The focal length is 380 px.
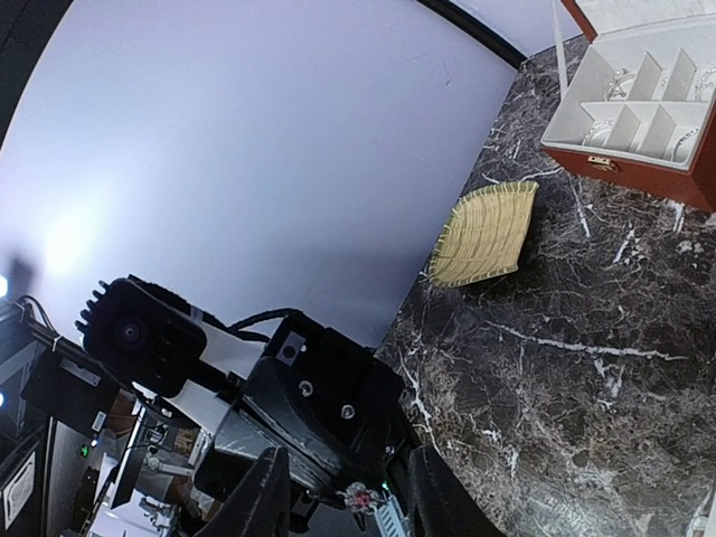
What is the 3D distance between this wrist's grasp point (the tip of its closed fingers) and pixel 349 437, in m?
0.07

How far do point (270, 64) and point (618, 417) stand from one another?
29.51 inches

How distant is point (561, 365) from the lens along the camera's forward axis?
326 millimetres

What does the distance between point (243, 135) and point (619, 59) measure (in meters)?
0.62

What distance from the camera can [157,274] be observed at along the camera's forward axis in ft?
2.23

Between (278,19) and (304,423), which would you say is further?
(278,19)

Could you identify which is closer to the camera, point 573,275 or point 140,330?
point 140,330

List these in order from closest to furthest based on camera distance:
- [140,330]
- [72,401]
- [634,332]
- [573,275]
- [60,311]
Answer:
[140,330] < [634,332] < [573,275] < [60,311] < [72,401]

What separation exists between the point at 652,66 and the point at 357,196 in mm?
547

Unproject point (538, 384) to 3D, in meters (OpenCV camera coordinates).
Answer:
(0.192, 0.115, 0.341)

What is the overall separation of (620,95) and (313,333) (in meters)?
0.48

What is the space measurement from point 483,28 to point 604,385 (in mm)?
750

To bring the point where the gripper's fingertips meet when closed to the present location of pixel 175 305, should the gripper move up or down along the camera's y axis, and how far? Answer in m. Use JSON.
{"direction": "up", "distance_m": 0.035}

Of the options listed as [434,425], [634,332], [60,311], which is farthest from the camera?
[60,311]

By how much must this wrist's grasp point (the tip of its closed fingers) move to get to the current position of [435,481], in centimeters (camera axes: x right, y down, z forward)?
(1.9, -0.5, -2.0)

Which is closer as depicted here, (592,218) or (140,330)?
(140,330)

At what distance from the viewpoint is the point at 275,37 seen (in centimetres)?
64.1

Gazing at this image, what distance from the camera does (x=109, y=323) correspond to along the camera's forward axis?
134 mm

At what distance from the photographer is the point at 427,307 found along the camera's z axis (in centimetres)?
63.0

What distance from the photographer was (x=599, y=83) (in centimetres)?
37.9

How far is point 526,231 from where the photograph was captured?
0.43 m

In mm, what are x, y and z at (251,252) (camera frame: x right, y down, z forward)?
(-182, -33, 707)

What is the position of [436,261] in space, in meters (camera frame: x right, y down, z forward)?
(0.144, -0.014, 0.609)

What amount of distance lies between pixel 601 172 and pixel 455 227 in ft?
0.94

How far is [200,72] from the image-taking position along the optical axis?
627 millimetres

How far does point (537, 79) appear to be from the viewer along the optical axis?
23.43 inches

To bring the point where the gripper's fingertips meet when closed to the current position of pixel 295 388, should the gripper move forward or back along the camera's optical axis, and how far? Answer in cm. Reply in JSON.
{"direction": "forward", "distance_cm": 5.2}
